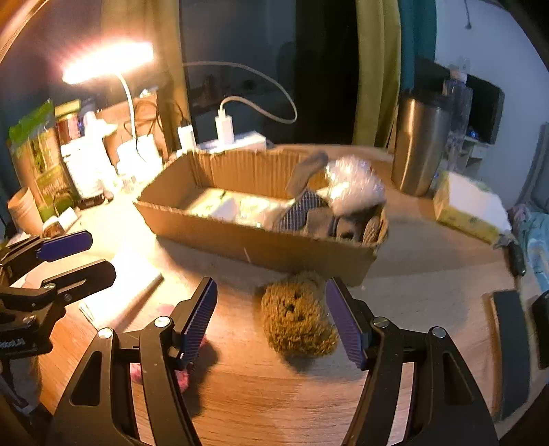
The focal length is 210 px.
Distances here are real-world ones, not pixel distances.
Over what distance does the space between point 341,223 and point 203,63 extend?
580mm

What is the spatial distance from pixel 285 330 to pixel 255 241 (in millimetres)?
76

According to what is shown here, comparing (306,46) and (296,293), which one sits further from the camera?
(306,46)

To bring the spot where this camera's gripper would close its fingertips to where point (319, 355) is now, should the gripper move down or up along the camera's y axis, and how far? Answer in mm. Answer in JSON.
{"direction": "down", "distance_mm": 57}

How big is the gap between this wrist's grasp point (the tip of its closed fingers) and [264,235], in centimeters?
4.4

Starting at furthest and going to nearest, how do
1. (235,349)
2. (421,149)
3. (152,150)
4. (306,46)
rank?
(306,46) → (152,150) → (421,149) → (235,349)

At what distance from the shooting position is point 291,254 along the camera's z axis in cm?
17.4

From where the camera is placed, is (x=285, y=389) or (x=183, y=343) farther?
(x=285, y=389)

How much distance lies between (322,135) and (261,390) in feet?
3.034

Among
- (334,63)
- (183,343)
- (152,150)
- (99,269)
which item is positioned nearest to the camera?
(183,343)

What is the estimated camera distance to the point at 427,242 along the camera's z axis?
214mm

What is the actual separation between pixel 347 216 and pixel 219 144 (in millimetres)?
330

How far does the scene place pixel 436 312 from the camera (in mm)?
147

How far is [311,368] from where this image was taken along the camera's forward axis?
13.3 centimetres

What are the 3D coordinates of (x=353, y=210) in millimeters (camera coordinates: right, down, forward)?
(74, -13, 180)

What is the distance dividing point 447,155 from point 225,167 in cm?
42.0

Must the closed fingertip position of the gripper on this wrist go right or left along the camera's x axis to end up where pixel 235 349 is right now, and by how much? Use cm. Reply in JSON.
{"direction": "left", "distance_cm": 3.1}

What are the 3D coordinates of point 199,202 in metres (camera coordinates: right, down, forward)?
(-0.104, -0.032, 0.292)

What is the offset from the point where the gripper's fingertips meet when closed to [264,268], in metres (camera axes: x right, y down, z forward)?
(-0.008, 0.008, 0.082)

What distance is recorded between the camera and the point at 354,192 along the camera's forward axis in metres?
0.174

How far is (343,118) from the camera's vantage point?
0.832m

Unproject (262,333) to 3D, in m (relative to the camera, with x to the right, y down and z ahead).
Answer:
(-0.008, 0.091, 0.160)

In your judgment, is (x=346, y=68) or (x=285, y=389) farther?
(x=346, y=68)

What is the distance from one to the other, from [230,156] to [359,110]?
70.3 cm

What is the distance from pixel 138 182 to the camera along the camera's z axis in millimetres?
355

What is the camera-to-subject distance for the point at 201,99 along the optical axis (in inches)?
20.14

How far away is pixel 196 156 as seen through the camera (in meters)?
0.288
